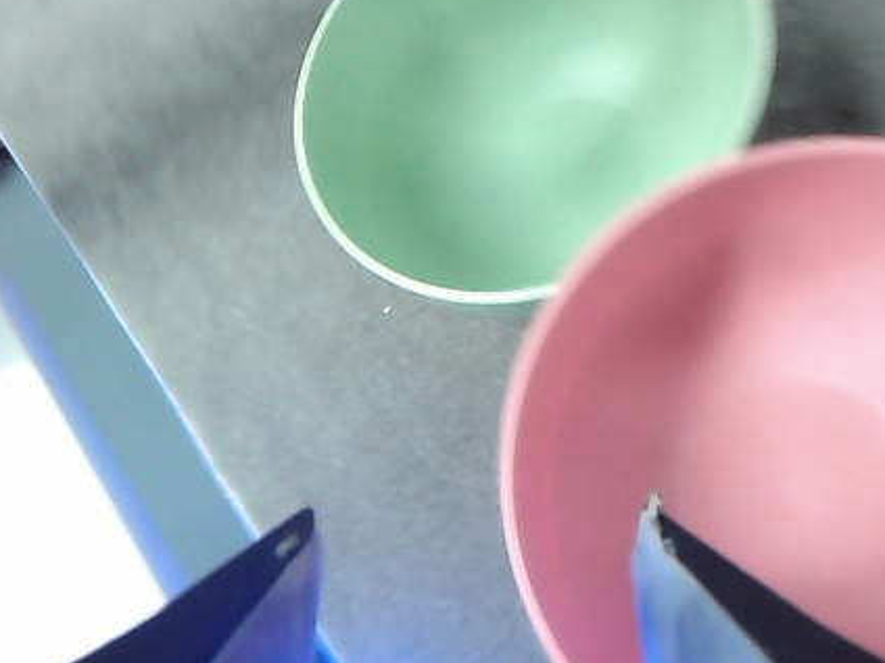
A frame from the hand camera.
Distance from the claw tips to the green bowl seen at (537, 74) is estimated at 10 inches.
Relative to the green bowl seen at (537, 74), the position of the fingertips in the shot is lower.
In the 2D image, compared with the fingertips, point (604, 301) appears higher.
